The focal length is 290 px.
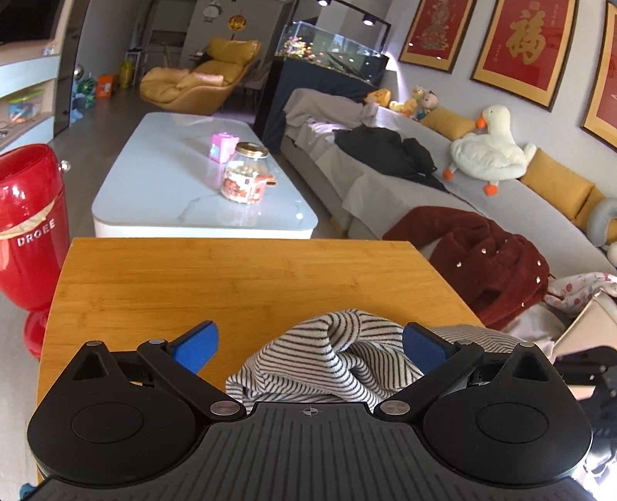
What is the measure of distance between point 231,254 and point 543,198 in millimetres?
1538

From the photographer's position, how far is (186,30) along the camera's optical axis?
4086mm

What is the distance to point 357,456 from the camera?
0.150ft

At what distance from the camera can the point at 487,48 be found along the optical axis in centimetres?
134.8

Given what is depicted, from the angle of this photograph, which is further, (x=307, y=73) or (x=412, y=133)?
(x=307, y=73)

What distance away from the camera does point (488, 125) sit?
1425mm

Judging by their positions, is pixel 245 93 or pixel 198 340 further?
pixel 245 93

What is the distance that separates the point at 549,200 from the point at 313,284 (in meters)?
1.453

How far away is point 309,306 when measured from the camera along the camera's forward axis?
1.104 ft

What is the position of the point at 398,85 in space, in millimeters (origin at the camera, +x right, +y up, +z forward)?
(811, 1545, 2221)

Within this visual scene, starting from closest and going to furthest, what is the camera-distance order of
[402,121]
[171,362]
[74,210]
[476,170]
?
[171,362] < [74,210] < [476,170] < [402,121]

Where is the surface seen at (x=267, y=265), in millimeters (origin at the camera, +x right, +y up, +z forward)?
(-54, -14, 374)

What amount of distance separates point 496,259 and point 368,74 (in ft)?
7.853

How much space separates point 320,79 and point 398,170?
1.385 metres

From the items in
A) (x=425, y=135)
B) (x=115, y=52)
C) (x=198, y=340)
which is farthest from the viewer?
(x=115, y=52)

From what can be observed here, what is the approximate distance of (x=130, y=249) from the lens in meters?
0.313

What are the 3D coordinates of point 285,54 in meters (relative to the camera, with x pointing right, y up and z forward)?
(-0.199, 1.692, 2.014)

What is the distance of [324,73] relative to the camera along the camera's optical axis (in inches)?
83.47

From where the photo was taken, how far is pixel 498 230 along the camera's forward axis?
93.0cm

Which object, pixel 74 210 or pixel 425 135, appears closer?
pixel 74 210

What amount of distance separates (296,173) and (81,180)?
1528 millimetres

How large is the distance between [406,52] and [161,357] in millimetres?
2901

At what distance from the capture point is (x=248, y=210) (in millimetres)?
709
